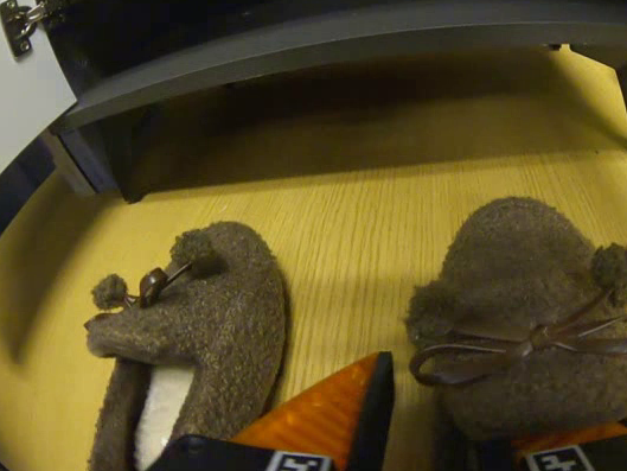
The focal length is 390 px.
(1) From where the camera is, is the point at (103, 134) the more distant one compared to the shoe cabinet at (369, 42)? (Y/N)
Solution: Y
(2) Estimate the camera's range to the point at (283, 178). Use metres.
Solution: 0.304m
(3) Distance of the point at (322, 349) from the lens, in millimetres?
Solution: 191mm
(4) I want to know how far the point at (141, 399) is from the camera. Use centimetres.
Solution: 18.4cm
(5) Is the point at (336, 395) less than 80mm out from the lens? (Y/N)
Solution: N
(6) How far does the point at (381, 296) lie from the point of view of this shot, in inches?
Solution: 7.9in
